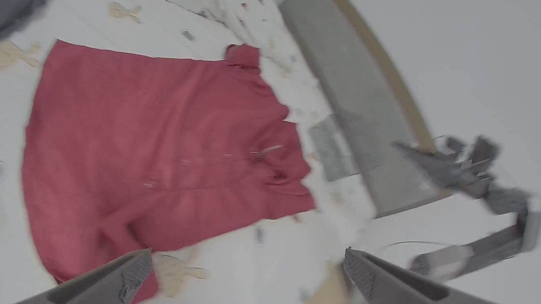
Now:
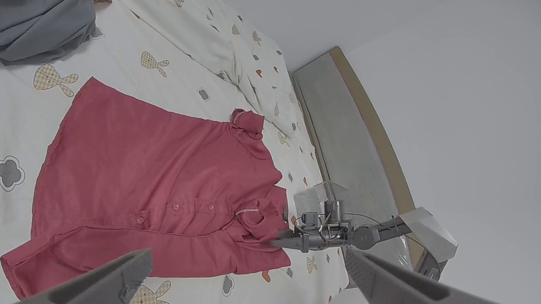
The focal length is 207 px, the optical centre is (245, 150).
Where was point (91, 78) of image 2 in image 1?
[56, 41]
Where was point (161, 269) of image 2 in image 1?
[184, 234]
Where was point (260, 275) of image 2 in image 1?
[291, 218]
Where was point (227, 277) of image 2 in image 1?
[258, 227]
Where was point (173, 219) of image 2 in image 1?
[186, 174]
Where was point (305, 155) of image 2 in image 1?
[310, 88]
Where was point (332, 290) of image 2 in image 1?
[362, 222]
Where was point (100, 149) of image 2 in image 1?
[83, 115]
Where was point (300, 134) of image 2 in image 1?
[301, 67]
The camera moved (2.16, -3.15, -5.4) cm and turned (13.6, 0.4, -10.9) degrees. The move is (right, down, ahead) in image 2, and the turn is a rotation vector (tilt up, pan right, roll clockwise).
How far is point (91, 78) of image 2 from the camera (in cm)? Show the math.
Same point in image 1: (56, 41)
Lens distortion: too large to triangulate
Depth by eye ≈ 32.7 cm
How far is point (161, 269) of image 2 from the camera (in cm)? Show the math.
Same point in image 1: (184, 234)
Lens distortion: too large to triangulate
Depth by eye ≈ 29.3 cm
